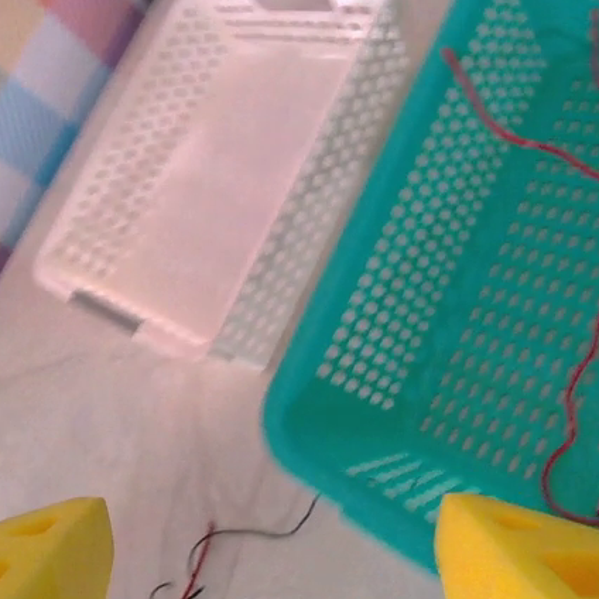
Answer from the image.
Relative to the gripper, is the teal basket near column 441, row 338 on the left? No
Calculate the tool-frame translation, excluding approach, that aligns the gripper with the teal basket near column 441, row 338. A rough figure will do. 0.11 metres to the right, 0.10 metres down
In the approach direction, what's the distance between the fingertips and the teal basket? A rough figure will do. 0.24 metres
